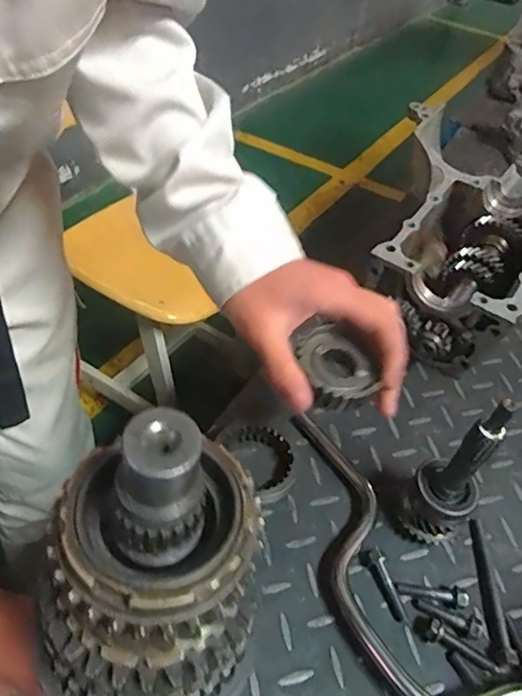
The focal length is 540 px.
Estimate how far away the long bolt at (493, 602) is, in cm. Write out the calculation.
Endpoints: (469, 522), (510, 667)
Physical span: about 10.9 cm
Span in the image = sqrt((510 - 469)^2 + (667 - 522)^2) = 151 px
Distance from the camera = focal length * physical span / span in the image = 540 * 10.9 / 151 = 39.0 cm
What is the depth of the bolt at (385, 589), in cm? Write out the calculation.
Endpoints: (362, 550), (406, 623)
Physical span: about 6.0 cm
Span in the image = sqrt((406 - 362)^2 + (623 - 550)^2) = 85 px
Distance from the camera = focal length * physical span / span in the image = 540 * 6.0 / 85 = 38.1 cm
